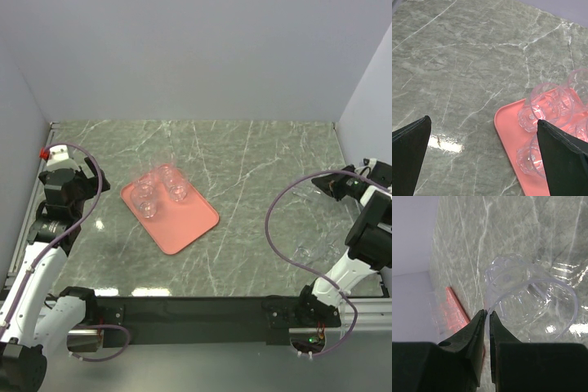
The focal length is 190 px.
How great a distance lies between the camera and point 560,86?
0.452 meters

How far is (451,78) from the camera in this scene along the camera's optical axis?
0.404 m

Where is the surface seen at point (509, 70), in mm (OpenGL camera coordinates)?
(47, 66, -443)

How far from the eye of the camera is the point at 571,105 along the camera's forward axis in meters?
0.434

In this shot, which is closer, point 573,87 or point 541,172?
point 541,172

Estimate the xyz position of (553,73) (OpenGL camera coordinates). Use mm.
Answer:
(159, 60, -465)

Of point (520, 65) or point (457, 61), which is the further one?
point (520, 65)

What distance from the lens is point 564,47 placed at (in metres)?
0.506

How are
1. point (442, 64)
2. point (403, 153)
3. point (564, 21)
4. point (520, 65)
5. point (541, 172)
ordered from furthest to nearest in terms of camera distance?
point (564, 21) → point (520, 65) → point (442, 64) → point (541, 172) → point (403, 153)

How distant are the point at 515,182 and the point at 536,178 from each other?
0.044 metres

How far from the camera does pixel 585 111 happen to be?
437mm

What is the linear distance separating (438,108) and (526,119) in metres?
0.183

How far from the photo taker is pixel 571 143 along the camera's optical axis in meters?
0.094

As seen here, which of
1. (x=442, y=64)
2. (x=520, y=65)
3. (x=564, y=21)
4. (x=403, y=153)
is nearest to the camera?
(x=403, y=153)

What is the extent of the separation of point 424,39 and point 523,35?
24.9cm

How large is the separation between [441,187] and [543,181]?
0.634 ft

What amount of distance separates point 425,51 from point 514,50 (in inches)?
8.36

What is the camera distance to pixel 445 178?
331mm

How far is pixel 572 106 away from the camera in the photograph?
43.4cm

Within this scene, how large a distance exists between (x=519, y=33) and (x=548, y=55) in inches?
3.78

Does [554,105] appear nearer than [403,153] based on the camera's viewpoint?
No

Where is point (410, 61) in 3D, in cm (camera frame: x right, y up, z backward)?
(-17.0, 7.7, -39.8)

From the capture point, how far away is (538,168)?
0.368 m
